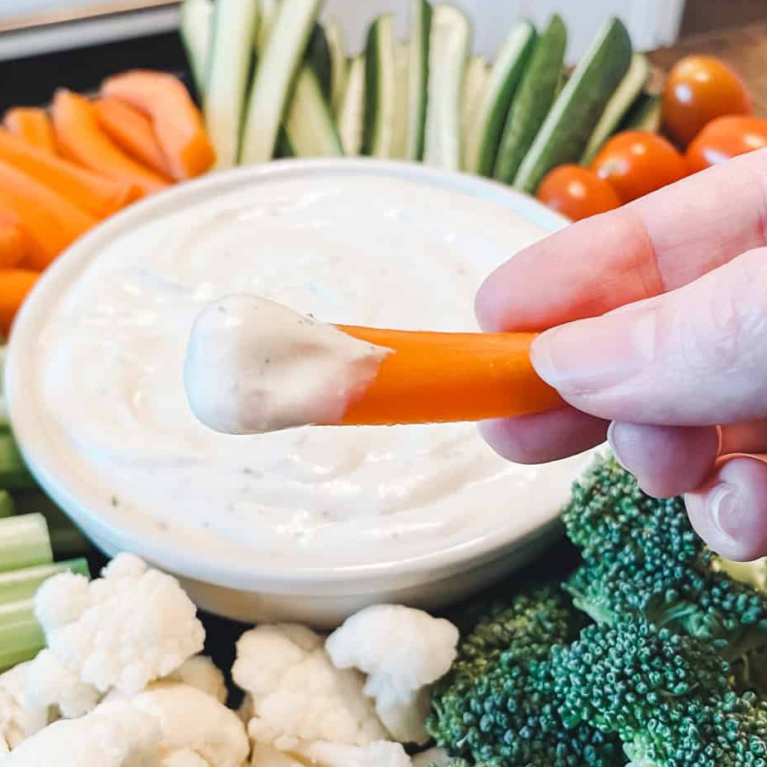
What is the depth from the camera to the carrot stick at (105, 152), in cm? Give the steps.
Edges: (54, 95), (149, 194)
Real size across the view ≈ 4.1 cm
Apparent size = √((149 - 54)² + (194 - 95)²) = 137 px
Focal length ≈ 1530 px
Distance from the camera = focal length · real size / apparent size = 1530 · 4.1 / 137 = 45.8 cm
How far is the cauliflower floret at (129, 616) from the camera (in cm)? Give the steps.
Edges: (46, 648), (190, 600)
Real size across the view ≈ 2.9 cm
Apparent size = √((190 - 46)² + (648 - 600)²) = 152 px
Distance from the camera = focal length · real size / apparent size = 1530 · 2.9 / 152 = 29.2 cm
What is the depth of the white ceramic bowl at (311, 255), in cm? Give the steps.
Edges: (22, 455), (589, 458)
Real size across the view ≈ 11.5 cm
Apparent size = √((589 - 22)² + (458 - 455)²) = 567 px
Distance from the camera = focal length · real size / apparent size = 1530 · 11.5 / 567 = 31.0 cm
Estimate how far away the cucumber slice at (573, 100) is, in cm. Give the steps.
Edges: (625, 26), (532, 193)
Real size across the view ≈ 5.6 cm
Apparent size = √((625 - 532)² + (193 - 26)²) = 191 px
Distance from the camera = focal length · real size / apparent size = 1530 · 5.6 / 191 = 44.9 cm
